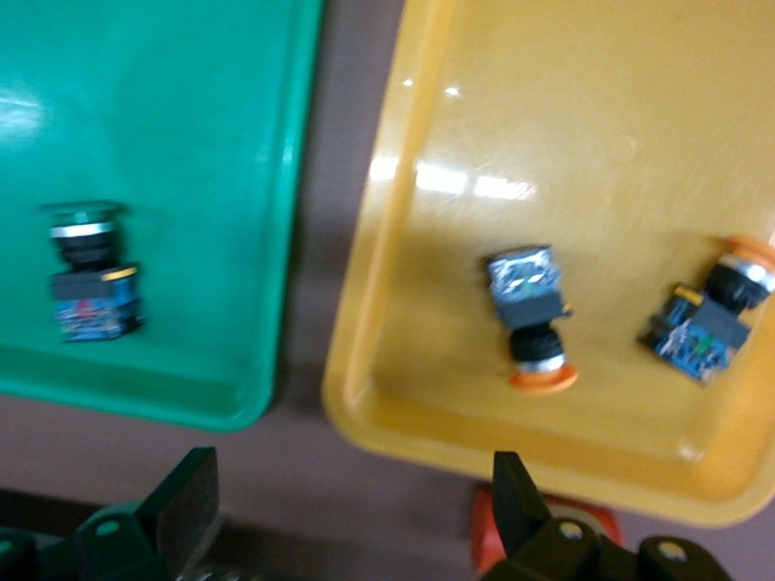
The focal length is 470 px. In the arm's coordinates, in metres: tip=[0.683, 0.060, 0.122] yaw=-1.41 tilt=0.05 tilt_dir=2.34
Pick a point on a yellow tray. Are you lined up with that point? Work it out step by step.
Yellow tray: at (598, 130)
Spot straight below the gripper: (378, 361)
Offset right in the picture ≈ 0.125 m
Offset up in the picture ≈ 0.133 m
Picture right, in the arm's axes = (cos(yaw), sin(yaw)) = (cos(-1.41), sin(-1.41)) = (0.160, -0.987)
Picture up, in the arm's axes = (-sin(yaw), cos(yaw)) = (0.987, 0.160)
Move = offset right × picture right + offset up × picture up = 0.125 × (0.160, -0.987) + 0.133 × (0.987, 0.160) = (0.151, -0.102) m
New position = tip + move = (0.683, 0.060) + (0.151, -0.102) = (0.834, -0.042) m
Length of the move = √(0.151² + (-0.102)²) = 0.182 m
Lined up (within 0.02 m)? 0.182 ≥ 0.02, so no
